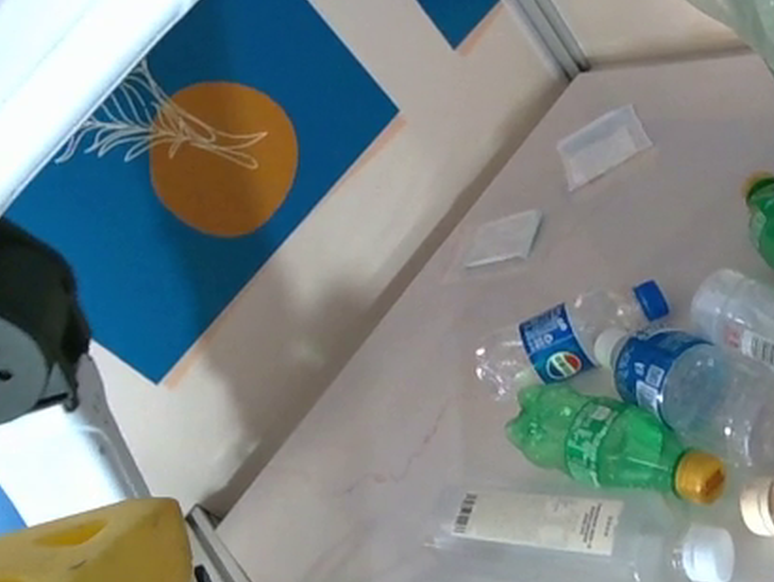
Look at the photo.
Horizontal centring check: should the green bottle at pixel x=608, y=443 move left or right, with the camera held still?
left
Based on this photo, does the yellow cap at pixel x=701, y=471 appear right of the end effector? Reply YES or NO.
YES.
